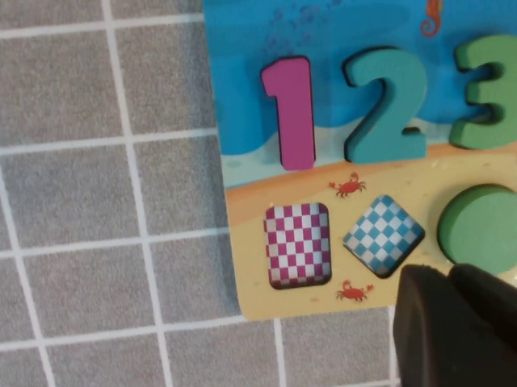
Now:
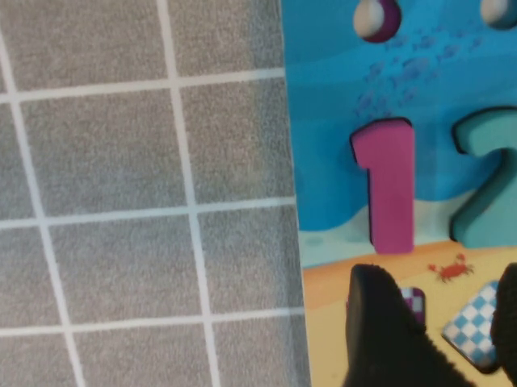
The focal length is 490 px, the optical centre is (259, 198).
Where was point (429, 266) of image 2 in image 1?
[330, 184]
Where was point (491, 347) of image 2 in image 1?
[386, 255]
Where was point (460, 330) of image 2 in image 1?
[360, 241]
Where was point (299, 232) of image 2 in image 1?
[221, 157]
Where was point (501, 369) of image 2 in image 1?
[395, 274]
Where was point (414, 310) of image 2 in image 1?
[320, 223]
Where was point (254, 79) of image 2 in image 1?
[178, 22]
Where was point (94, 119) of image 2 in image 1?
[39, 58]
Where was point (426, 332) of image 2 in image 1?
[330, 244]
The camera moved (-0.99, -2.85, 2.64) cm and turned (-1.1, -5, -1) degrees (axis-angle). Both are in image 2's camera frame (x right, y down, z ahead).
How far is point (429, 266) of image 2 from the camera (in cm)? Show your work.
Same point in image 1: (330, 184)
Lens distortion: small
Without the rotation = (330, 184) rotated by (1.1, 5, 1) degrees = (375, 176)
Shift in y = 176 − 266 = -90 px
Pixels from centre = 176 − 198 = -22 px
Depth = (focal length × move down − pixels from centre × move ahead) / shift = (490 × (-2.85) − (-22) × 2.64) / (-90) = (-1396.5 − (-58.08)) / (-90) = -1338.42 / (-90) = 14.9 cm
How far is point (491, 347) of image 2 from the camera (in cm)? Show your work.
Same point in image 1: (386, 255)
Lens distortion: small
Without the rotation = (386, 255) rotated by (1.1, 5, 1) degrees = (432, 250)
Shift in y = 250 − 347 = -97 px
Pixels from centre = 250 − 198 = 52 px
Depth = (focal length × move down − pixels from centre × move ahead) / shift = (490 × (-2.85) − 52 × 2.64) / (-97) = (-1396.5 − 137.28) / (-97) = -1533.78 / (-97) = 15.8 cm
